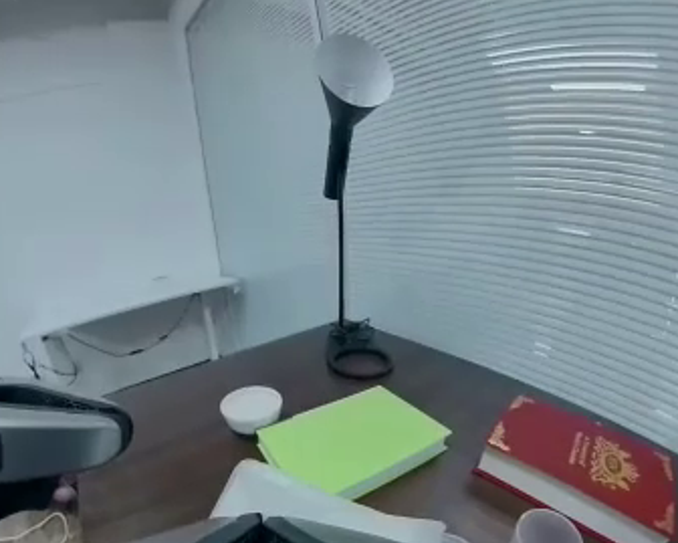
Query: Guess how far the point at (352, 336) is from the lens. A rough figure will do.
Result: around 30 inches
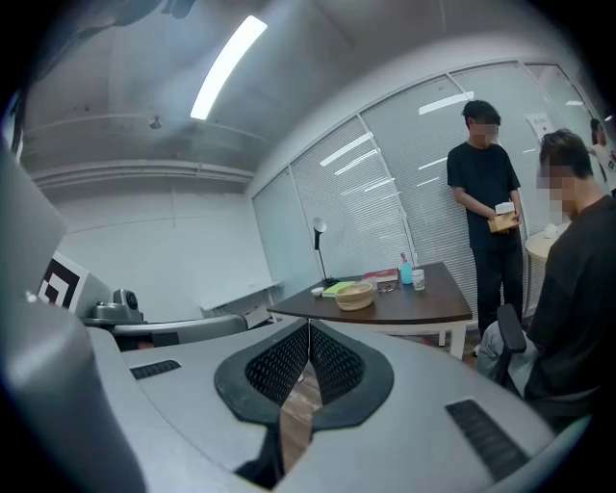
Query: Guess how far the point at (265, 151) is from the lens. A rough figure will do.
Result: around 86 inches
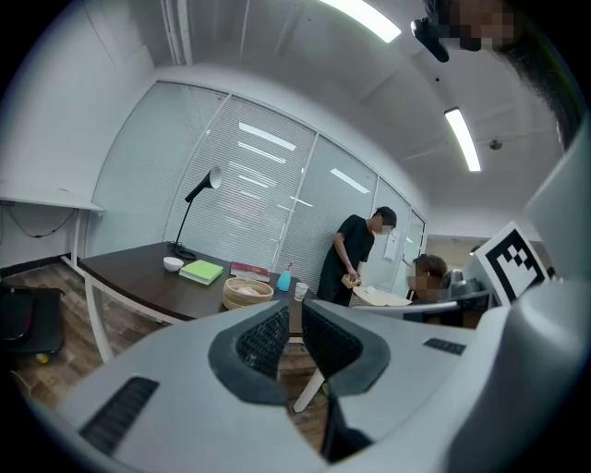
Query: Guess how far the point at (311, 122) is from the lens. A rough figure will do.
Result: around 55 inches
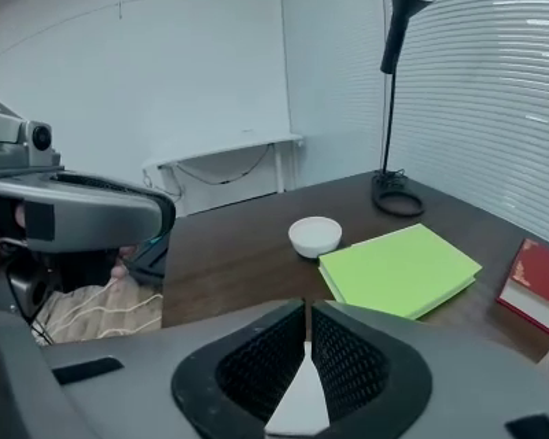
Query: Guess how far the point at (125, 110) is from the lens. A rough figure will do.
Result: around 56 inches
